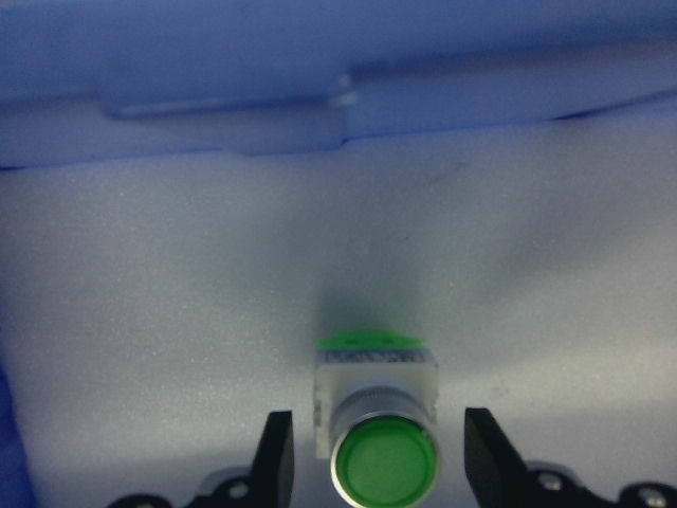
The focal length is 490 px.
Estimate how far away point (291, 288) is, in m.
0.20
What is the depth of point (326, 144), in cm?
18.8
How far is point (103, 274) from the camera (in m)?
0.20
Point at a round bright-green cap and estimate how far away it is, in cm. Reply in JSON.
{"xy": [382, 464], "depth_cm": 14.5}
